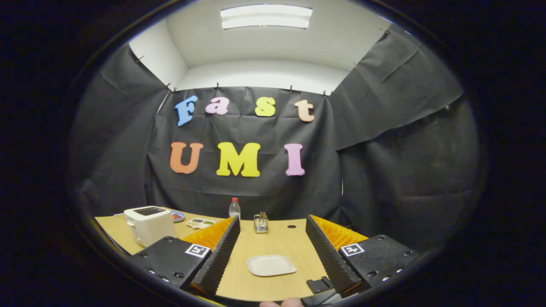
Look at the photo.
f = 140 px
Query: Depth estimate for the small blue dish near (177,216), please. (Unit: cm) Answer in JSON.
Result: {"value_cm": 62.9}
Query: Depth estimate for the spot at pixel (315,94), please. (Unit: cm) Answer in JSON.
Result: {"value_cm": 133.8}
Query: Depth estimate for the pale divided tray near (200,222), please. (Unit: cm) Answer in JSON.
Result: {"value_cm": 64.5}
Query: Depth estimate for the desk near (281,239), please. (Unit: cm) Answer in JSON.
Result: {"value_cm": 55.5}
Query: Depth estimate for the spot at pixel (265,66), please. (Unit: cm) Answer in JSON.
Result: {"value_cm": 153.1}
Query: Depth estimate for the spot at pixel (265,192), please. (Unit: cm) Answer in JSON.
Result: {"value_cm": 106.2}
